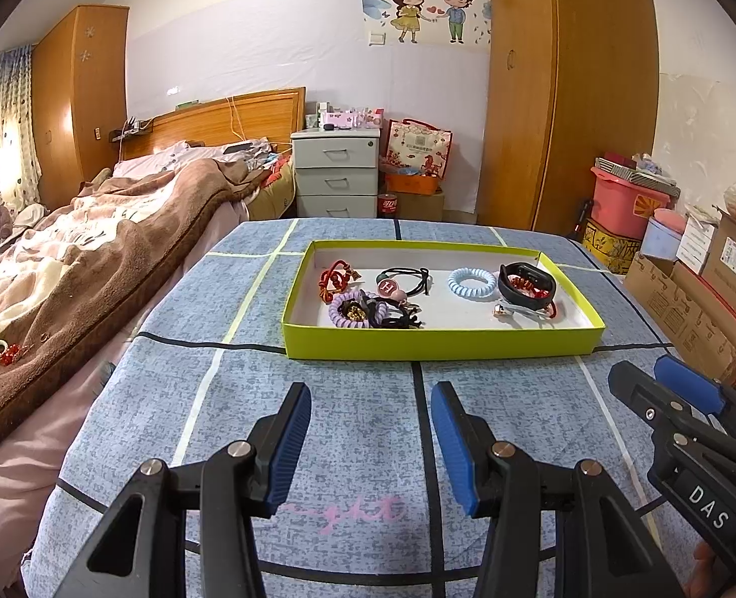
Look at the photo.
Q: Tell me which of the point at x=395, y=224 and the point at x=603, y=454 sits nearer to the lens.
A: The point at x=603, y=454
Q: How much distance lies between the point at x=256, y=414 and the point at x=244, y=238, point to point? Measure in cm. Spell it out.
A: Thirty centimetres
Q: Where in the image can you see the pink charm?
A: x=399, y=295
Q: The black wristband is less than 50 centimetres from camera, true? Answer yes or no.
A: Yes
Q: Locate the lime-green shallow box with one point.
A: x=438, y=345
